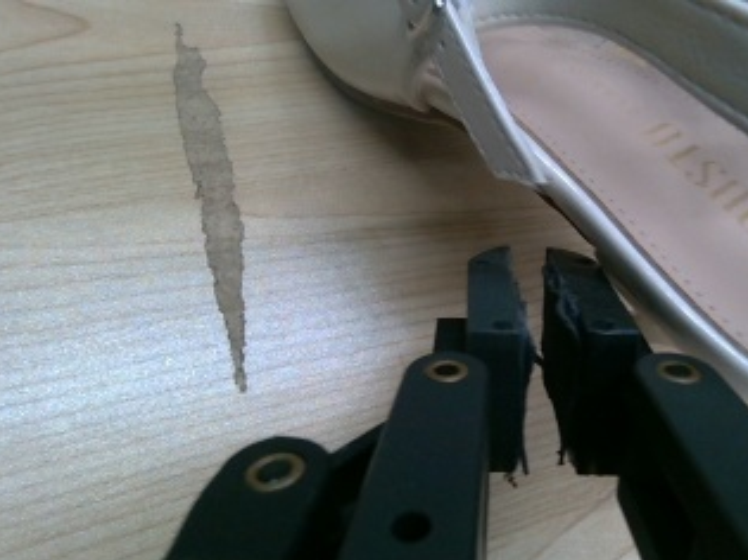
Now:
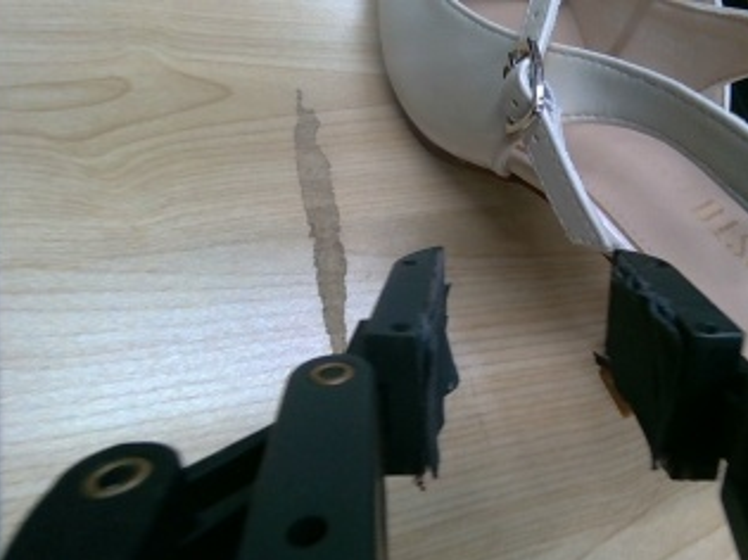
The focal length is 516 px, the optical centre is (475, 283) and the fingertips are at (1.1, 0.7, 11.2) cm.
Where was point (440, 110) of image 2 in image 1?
[342, 33]
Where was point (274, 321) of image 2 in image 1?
[150, 300]
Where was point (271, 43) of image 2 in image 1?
out of view
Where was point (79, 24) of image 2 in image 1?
out of view
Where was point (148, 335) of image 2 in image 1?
out of view
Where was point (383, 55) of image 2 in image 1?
out of view
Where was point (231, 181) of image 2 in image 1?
[90, 133]
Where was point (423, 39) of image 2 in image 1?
out of view
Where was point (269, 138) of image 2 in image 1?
[140, 81]
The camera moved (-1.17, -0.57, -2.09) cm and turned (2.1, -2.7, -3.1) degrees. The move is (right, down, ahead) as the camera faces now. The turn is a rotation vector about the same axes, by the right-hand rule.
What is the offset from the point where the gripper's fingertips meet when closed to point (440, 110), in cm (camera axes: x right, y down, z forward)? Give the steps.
Match in image 1: (342, 33)
Lens distortion: small
Without the rotation = (342, 33) rotated by (-2.1, 2.7, 3.1) degrees = (382, 52)
Shift in x = 382 - 440 = -58 px
Pixels from centre = 382 - 475 = -93 px
Depth = (focal length * move right - pixels from centre * move ahead) / shift = (516 * (-1.17) - (-93) * (-2.09)) / (-58) = (-603.72 - 194.37) / (-58) = -798.09 / (-58) = 13.8 cm
Right of the camera = (x - centre x) * depth / focal length = (440 - 475) * 13.8 / 516 = -0.9 cm
Down from the camera = (y - centre y) * depth / focal length = (110 - 283) * 13.8 / 516 = -4.6 cm
From the fingertips = (right, down, depth) - fingertips = (-0.9, -4.6, 13.8) - (1.1, 0.7, 11.2) = (-2.0, -5.3, 2.6) cm
Between the fingers? no
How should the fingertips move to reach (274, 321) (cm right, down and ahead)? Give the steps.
Match in image 1: (150, 300)
Lens distortion: small
Without the rotation = (150, 300) rotated by (-2.1, 2.7, 3.1) degrees = (182, 302)
Shift in x = 182 - 274 = -92 px
Pixels from centre = 182 - 475 = -293 px
Depth = (focal length * move right - pixels from centre * move ahead) / shift = (516 * (-1.17) - (-293) * (-2.09)) / (-92) = (-603.72 - 612.37) / (-92) = -1216.09 / (-92) = 13.2 cm
Right of the camera = (x - centre x) * depth / focal length = (274 - 475) * 13.2 / 516 = -5.1 cm
Down from the camera = (y - centre y) * depth / focal length = (321 - 283) * 13.2 / 516 = 1.0 cm
From the fingertips = (right, down, depth) - fingertips = (-5.1, 1.0, 13.2) - (1.1, 0.7, 11.2) = (-6.2, 0.3, 2.0) cm
Between the fingers? no
